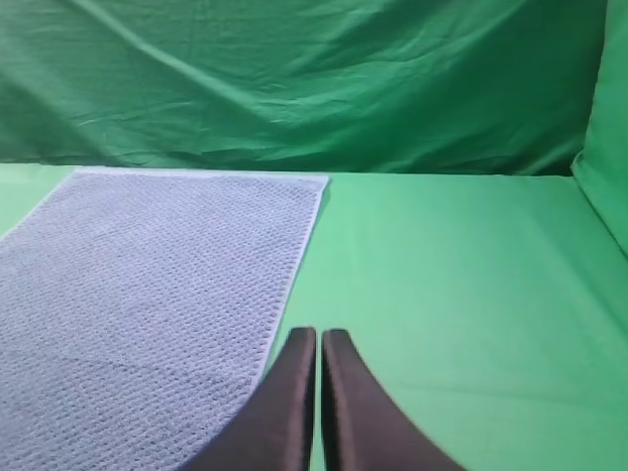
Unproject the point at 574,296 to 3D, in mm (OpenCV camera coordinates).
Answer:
(252, 58, 486)

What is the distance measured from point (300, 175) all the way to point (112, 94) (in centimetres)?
31.1

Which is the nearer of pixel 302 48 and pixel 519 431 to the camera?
pixel 519 431

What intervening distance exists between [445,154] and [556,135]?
14.3 centimetres

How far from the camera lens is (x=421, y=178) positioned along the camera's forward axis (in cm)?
68.0

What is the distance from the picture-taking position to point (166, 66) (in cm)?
70.2

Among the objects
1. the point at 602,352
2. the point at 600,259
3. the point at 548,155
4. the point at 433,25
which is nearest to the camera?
the point at 602,352

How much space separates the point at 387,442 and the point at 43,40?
0.812m

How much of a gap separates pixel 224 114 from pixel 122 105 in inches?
6.30

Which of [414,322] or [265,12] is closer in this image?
[414,322]

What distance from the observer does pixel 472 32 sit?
0.596 m

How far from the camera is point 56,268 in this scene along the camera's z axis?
23.05 inches

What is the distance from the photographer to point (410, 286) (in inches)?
20.23

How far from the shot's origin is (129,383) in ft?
1.465

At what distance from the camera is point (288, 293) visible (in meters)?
0.520

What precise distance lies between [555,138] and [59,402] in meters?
0.646

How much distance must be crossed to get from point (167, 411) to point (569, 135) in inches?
23.07

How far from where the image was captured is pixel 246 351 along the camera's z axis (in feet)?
1.524

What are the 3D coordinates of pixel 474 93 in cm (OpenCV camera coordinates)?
(20.8, -18.5, 64.3)

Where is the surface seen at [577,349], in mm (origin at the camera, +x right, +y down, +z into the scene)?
(227, 99, 436)

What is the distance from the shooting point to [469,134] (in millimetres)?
681

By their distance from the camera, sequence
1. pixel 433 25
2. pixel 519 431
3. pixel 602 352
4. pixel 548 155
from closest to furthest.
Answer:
1. pixel 519 431
2. pixel 602 352
3. pixel 433 25
4. pixel 548 155
